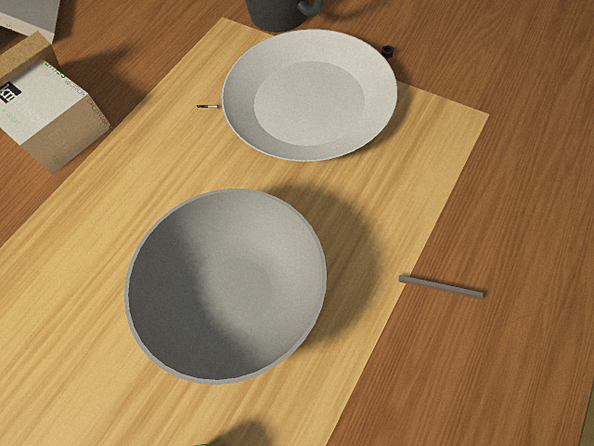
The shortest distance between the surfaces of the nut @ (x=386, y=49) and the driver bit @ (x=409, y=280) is 252 mm.
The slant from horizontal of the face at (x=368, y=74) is 28 deg.
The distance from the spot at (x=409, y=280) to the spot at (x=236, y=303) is 142 mm.
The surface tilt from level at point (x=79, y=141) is 90 deg.
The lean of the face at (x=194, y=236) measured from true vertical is 43 deg.
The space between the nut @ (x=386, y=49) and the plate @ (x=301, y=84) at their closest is 19 mm.
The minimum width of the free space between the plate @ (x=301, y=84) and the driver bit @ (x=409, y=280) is 119 mm.
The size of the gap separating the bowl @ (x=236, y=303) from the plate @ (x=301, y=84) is 58 mm.
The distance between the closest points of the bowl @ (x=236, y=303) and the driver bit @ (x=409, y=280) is 69 mm.
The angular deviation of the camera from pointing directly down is 27 deg.
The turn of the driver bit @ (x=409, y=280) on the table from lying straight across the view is 14 deg.
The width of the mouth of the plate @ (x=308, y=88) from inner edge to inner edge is 175 mm.
